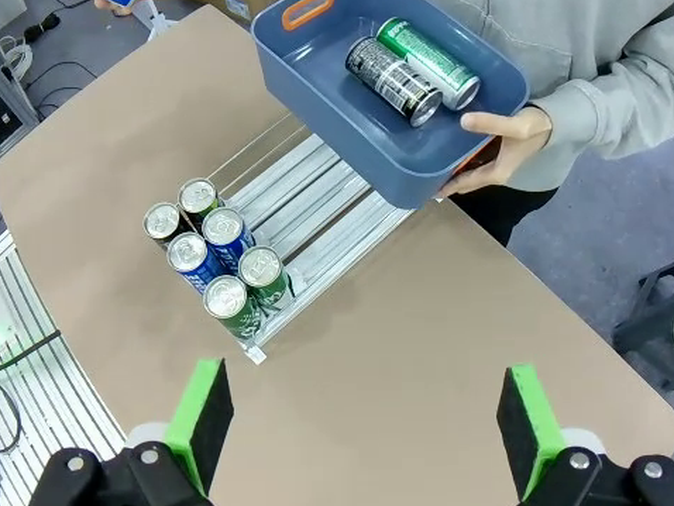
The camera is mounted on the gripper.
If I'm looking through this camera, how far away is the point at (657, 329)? 1304mm
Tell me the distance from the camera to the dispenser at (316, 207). 765mm
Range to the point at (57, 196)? 815mm
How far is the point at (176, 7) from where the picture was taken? 2197mm
